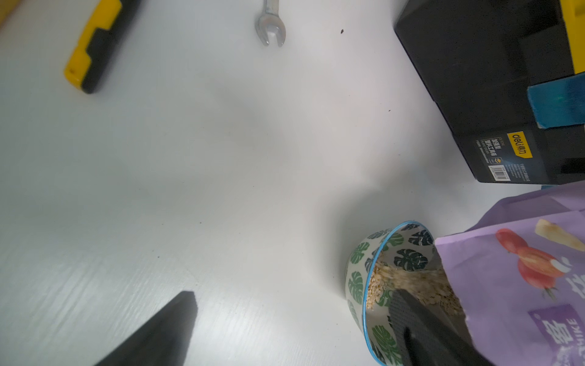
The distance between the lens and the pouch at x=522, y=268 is 13.7 centimeters.
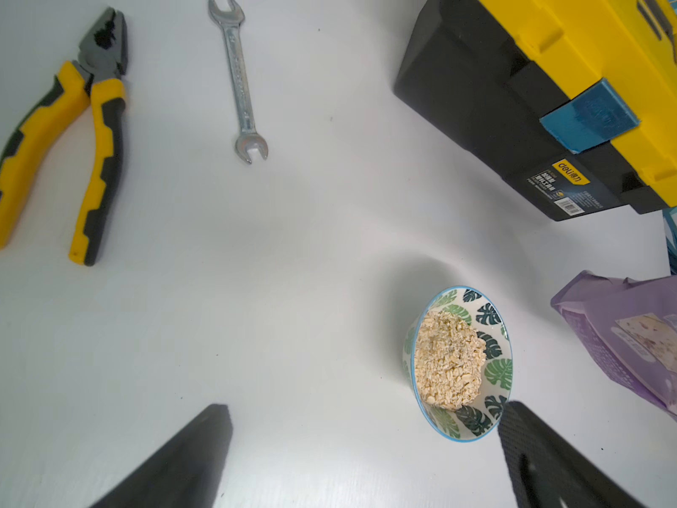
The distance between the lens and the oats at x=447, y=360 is 25.3 centimeters.
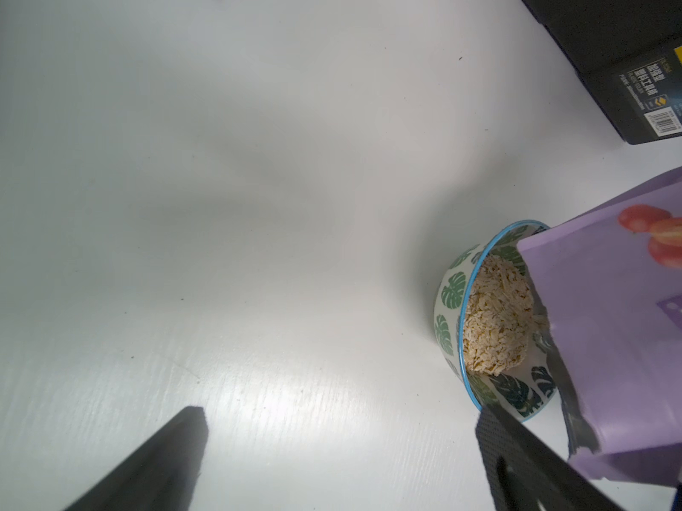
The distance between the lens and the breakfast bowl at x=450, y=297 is 17.3 centimeters.
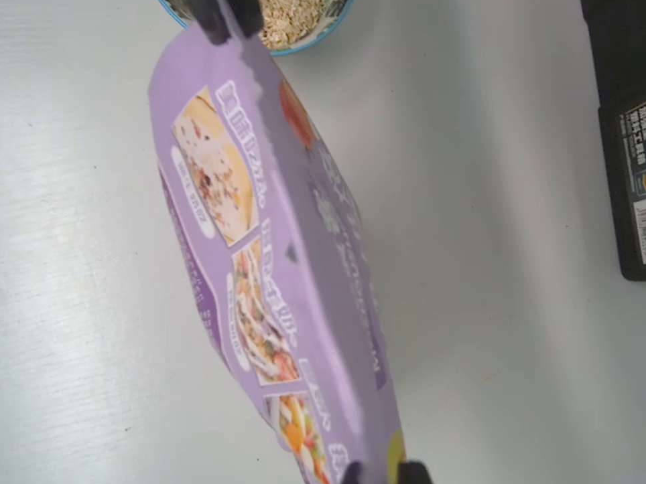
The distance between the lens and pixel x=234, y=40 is 10.0 centimeters.
